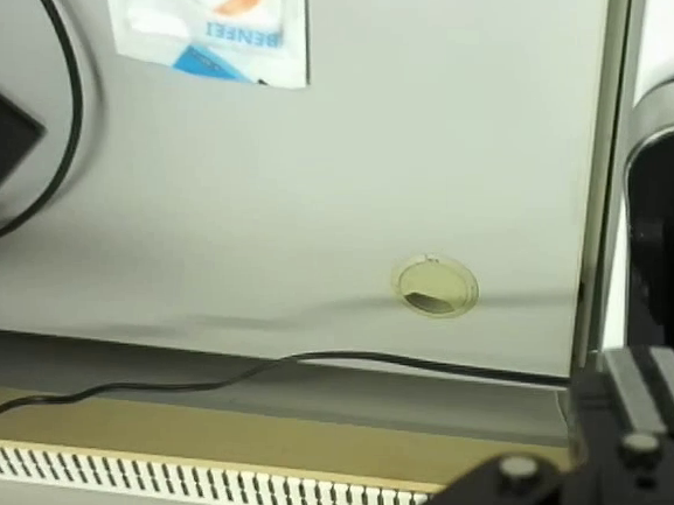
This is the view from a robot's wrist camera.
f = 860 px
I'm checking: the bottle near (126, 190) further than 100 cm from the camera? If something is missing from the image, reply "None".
None
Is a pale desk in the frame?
Yes
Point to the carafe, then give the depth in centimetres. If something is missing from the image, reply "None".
None
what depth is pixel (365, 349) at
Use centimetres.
80.3
